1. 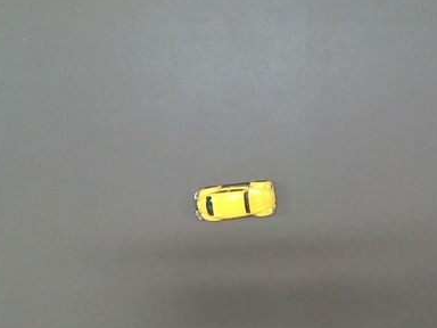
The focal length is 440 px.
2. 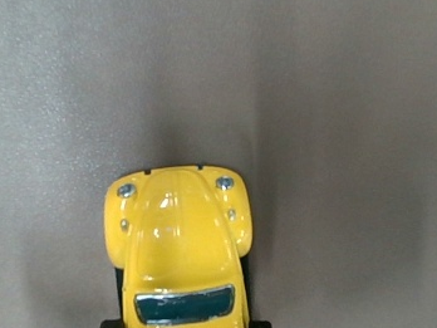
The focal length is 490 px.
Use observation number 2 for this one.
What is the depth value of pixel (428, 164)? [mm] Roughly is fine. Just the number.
180
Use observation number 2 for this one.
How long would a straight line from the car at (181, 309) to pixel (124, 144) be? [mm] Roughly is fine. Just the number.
58
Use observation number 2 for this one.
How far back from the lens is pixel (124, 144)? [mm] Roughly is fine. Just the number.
166
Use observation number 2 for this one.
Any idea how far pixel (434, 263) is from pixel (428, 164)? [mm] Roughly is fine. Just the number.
39
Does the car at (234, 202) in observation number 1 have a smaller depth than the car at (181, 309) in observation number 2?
no
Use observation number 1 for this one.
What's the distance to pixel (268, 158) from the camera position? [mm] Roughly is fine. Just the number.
601
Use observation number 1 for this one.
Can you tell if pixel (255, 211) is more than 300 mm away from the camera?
yes
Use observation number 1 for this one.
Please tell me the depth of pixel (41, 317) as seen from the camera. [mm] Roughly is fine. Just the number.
656
